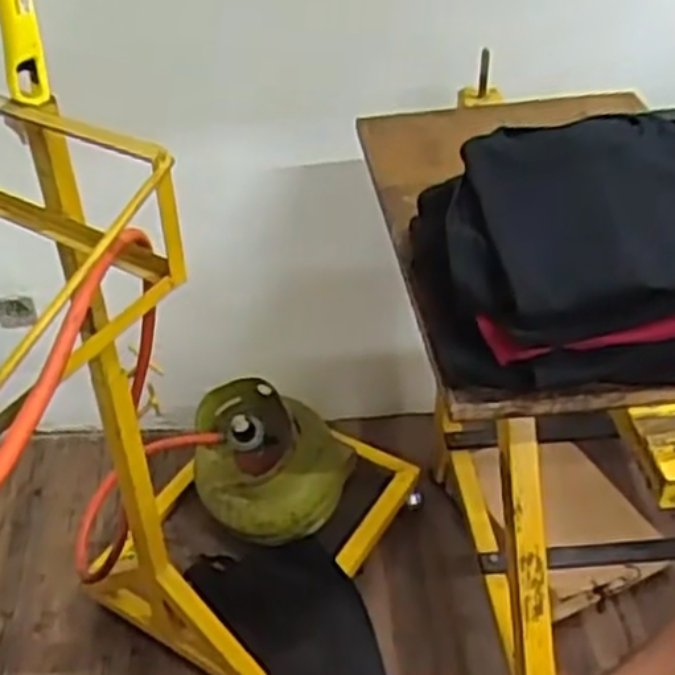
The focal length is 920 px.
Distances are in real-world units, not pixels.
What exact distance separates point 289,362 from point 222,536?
42.8cm

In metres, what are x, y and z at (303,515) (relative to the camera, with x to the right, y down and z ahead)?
(-0.061, 0.303, 1.581)

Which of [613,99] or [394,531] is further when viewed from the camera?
[394,531]

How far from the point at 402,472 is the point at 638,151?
0.962 meters

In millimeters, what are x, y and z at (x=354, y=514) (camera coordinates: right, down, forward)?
(28, 319, 1687)

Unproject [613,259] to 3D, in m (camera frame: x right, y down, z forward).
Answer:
(0.279, -0.080, 0.983)

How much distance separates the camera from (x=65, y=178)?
3.140 ft

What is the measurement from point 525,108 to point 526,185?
457 millimetres

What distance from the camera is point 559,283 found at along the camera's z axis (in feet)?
3.264

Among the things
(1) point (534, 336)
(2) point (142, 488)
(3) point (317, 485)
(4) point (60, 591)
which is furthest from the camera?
(4) point (60, 591)

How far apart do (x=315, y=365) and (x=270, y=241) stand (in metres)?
0.327

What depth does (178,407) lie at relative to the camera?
1.965m

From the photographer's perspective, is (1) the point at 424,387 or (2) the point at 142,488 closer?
(2) the point at 142,488

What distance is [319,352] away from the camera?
77.27 inches

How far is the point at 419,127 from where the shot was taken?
4.358 ft

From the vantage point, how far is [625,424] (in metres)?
0.941

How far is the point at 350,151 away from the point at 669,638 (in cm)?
136.9

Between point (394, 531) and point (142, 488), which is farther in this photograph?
point (394, 531)

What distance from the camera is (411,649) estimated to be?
5.263 ft

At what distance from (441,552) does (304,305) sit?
0.551 m

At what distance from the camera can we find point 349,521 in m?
1.674

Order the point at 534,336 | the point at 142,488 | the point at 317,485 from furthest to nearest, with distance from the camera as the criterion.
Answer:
the point at 317,485
the point at 142,488
the point at 534,336

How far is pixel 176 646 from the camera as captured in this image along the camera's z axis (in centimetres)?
153.4
